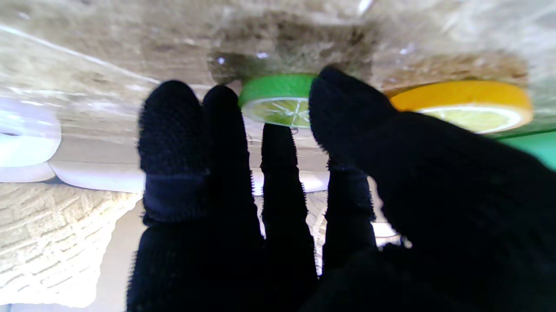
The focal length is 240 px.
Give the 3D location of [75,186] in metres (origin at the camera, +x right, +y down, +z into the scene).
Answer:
(-0.347, 0.057, 0.399)

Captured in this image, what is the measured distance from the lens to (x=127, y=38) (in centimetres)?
7.3

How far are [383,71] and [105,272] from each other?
1.512 ft

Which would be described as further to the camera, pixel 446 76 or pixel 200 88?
pixel 200 88

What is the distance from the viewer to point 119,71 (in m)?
0.098

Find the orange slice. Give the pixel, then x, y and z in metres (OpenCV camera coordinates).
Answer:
[464, 106], at (0.063, -0.016, 0.080)

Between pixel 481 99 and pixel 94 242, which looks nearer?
pixel 481 99

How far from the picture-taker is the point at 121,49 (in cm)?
7.9

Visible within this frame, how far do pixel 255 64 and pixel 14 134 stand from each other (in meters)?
0.508

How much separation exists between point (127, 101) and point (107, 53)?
0.205ft

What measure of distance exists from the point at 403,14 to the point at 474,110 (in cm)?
5.2

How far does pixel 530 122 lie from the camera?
0.374 feet

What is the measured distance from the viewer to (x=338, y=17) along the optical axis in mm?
55

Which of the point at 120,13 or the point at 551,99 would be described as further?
the point at 551,99

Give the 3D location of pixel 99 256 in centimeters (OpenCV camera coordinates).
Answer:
(-28.0, 16.2, 36.6)

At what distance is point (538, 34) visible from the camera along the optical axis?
0.053 meters

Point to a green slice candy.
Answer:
(278, 99)

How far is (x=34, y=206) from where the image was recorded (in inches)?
14.58

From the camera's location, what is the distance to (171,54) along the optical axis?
0.261 feet
